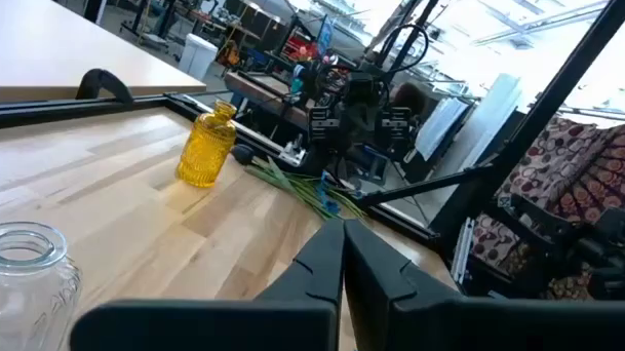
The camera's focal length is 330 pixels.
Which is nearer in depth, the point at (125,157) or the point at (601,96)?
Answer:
point at (125,157)
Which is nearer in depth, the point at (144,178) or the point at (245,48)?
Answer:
point at (144,178)
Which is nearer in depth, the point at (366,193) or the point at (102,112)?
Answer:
point at (102,112)
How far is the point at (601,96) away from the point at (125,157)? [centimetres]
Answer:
455.5
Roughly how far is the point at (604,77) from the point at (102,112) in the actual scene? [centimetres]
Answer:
460.5
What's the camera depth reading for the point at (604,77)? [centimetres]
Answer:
346.5
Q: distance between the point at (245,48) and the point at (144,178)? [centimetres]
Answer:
473.7
